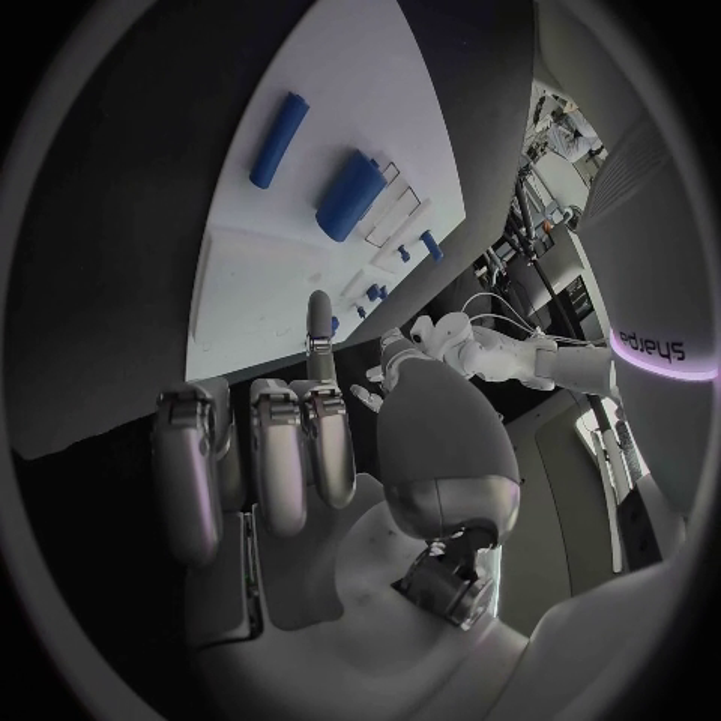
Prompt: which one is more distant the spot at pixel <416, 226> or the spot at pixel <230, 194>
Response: spot at pixel <416, 226>

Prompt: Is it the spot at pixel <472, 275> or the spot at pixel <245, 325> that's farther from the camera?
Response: spot at pixel <472, 275>

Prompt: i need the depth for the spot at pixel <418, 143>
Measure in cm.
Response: 14.4

